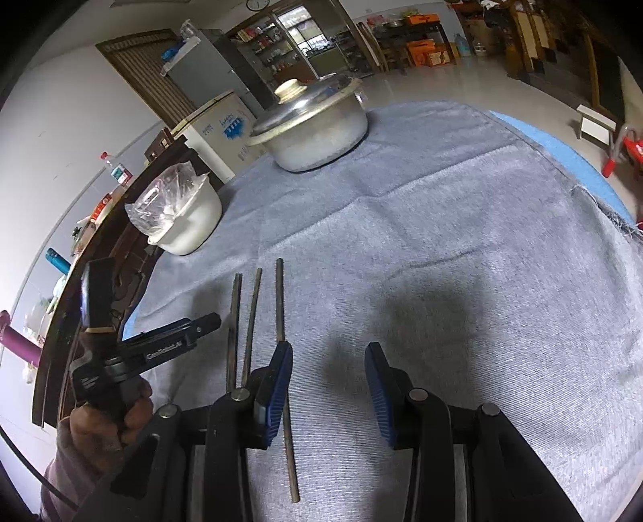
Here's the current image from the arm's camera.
(1) Which of the spot at pixel (x=216, y=308) and the spot at pixel (x=435, y=411) is at the greater distance from the camera?
Solution: the spot at pixel (x=216, y=308)
(2) How far is the spot at pixel (x=217, y=390) from me, looking through this camera?
Solution: roughly 22.1 cm
(3) How far does the spot at pixel (x=409, y=331) lie from the point of view of this shot?
Solution: roughly 16.6 cm
(4) From this vantage point, how far off is the spot at pixel (x=343, y=303)?
Solution: roughly 20.6 cm
(5) How far into the scene is the spot at pixel (x=289, y=112), counting from the camera?
Solution: roughly 28.9 cm
(6) Distance of the spot at pixel (x=446, y=123) from the lens?
Solution: roughly 28.0 cm
